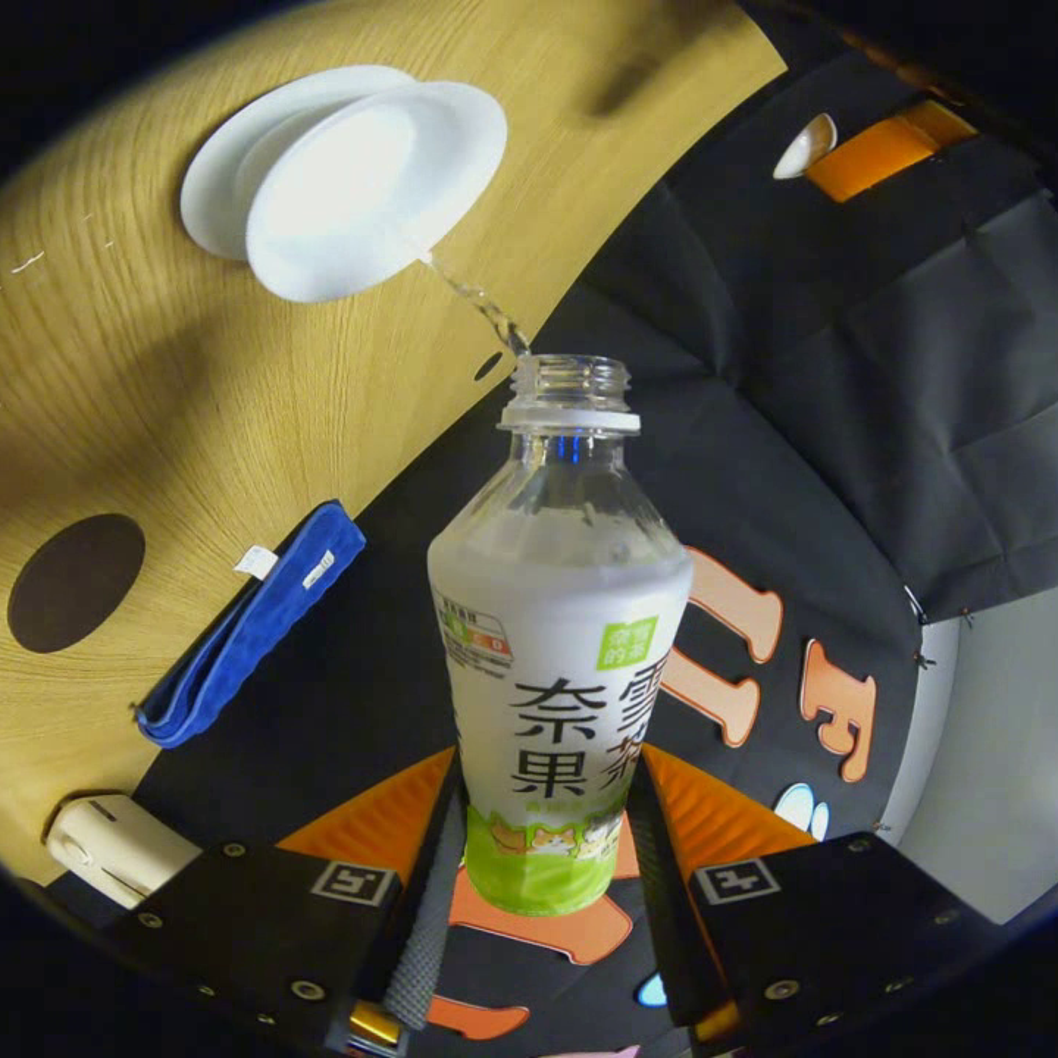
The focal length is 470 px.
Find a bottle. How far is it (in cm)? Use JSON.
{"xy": [560, 567], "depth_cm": 7.9}
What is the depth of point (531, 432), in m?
0.091
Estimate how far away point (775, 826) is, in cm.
7.8
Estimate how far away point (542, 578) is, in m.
0.078
